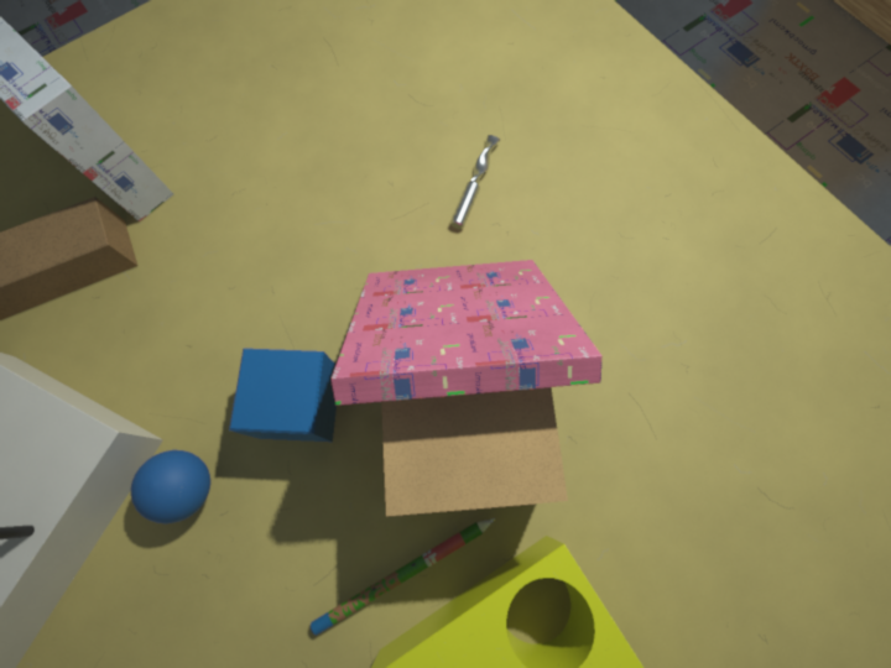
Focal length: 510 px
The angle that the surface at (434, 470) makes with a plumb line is 90 degrees.
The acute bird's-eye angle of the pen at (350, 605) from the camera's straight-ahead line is 65 degrees.
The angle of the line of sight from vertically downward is 17 degrees.
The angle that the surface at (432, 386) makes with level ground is 41 degrees.
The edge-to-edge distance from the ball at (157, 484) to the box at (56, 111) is 18.3 cm.
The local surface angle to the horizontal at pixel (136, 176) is 90 degrees.
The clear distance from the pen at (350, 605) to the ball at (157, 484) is 9.5 cm.
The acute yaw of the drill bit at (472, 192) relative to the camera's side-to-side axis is 69 degrees.
